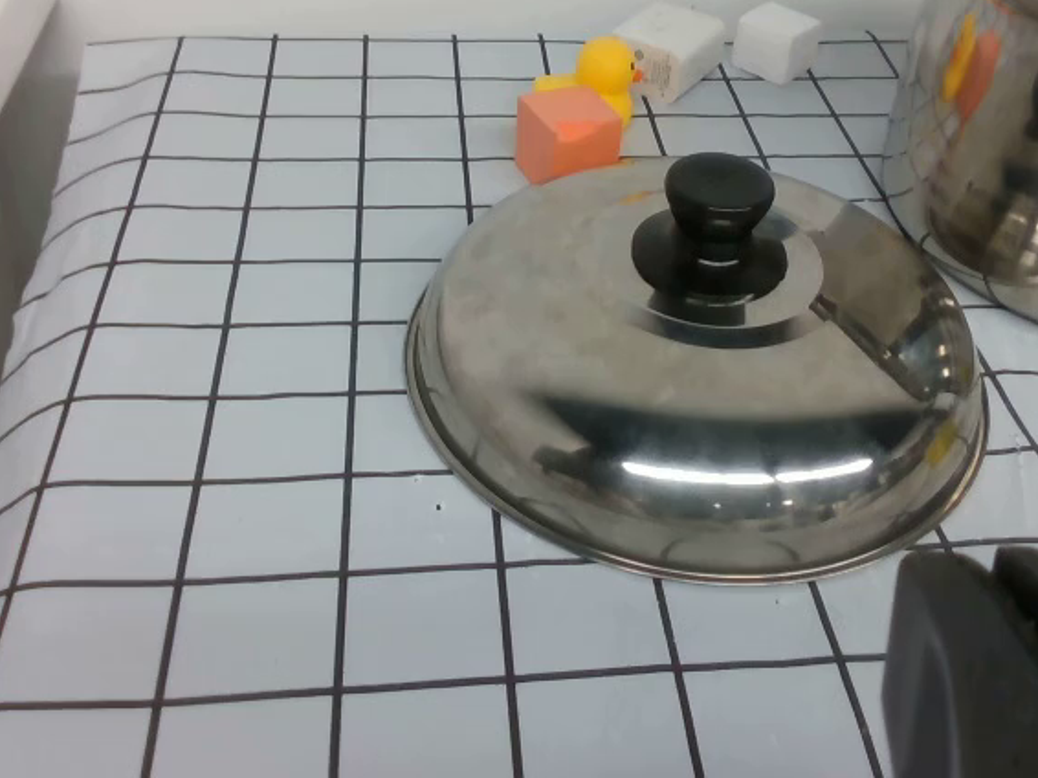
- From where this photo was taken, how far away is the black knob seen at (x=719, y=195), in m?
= 0.356
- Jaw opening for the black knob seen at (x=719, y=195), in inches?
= 1.3
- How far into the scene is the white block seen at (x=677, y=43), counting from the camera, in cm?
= 57.6
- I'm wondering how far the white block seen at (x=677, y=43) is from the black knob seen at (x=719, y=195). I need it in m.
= 0.247
